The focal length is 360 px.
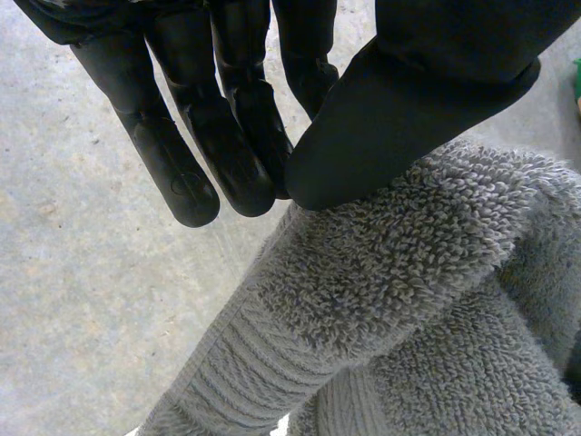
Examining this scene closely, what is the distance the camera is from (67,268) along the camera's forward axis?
1.972 ft

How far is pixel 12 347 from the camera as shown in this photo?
0.566m

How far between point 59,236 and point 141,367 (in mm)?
269

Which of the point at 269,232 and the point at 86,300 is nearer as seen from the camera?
the point at 86,300

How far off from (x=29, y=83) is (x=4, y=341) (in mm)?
426

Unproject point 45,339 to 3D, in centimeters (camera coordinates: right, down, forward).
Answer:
(-40.6, 19.5, 58.3)

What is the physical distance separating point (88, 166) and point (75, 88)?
14.0cm

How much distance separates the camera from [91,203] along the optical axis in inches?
24.44

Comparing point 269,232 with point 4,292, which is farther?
point 269,232

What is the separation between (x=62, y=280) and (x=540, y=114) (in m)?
1.227

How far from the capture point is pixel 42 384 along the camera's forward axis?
0.578 m

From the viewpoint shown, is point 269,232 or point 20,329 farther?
point 269,232

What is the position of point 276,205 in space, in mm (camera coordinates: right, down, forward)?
(-31, -32, 748)

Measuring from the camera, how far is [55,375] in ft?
1.922

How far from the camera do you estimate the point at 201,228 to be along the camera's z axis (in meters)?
0.690

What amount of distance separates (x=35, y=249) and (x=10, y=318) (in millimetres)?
114

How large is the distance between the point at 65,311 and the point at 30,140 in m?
0.293

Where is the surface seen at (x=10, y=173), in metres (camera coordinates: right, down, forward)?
(-0.460, -0.077, 0.579)

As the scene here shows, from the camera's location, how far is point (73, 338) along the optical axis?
598 millimetres

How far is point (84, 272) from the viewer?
24.05 inches

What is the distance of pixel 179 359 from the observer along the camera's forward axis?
65.9 cm
